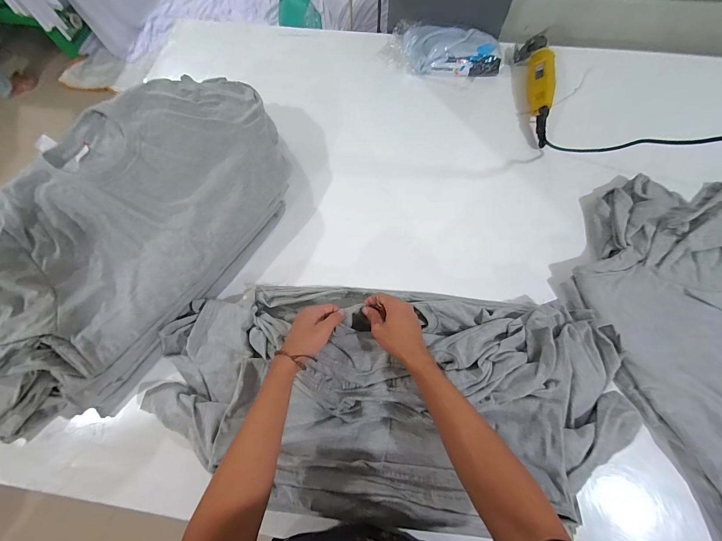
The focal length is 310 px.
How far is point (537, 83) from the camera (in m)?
0.763
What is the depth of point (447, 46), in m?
0.817
